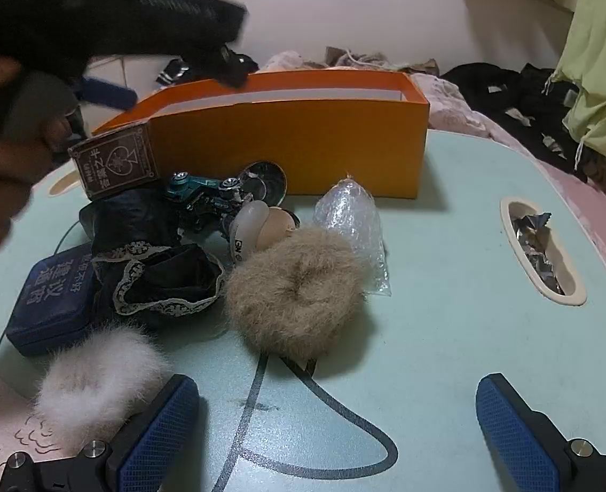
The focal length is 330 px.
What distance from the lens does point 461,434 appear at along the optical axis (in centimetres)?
9.2

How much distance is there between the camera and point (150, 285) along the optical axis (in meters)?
0.128

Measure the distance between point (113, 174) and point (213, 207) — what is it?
0.259 ft

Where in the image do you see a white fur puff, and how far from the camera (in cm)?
[97, 379], 8.9 cm

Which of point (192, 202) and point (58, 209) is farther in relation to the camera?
point (58, 209)

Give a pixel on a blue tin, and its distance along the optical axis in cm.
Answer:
[54,294], 13.5 cm

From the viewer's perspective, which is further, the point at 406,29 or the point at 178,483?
the point at 406,29

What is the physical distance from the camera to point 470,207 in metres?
0.205

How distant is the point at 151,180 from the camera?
0.660 feet

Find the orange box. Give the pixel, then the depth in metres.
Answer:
(284, 134), 0.194 metres

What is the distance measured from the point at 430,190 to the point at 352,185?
0.092m

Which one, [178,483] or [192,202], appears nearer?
[178,483]

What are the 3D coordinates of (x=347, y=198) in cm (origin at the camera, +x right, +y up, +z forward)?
(2.1, 2.3, 15.5)

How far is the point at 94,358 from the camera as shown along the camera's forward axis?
97 millimetres

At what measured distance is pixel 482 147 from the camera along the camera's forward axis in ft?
0.972

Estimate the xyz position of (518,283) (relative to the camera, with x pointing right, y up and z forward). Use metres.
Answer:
(0.113, -0.017, 0.147)

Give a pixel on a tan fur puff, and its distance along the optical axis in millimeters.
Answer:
(300, 288), 116 millimeters

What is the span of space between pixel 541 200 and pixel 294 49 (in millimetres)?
1350

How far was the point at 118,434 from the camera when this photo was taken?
67mm

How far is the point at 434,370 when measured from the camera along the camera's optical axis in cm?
11.5

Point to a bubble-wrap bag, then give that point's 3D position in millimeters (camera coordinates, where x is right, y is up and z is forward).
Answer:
(353,219), at (23, 12, 149)

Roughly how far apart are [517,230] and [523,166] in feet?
0.432

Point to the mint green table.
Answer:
[471,347]
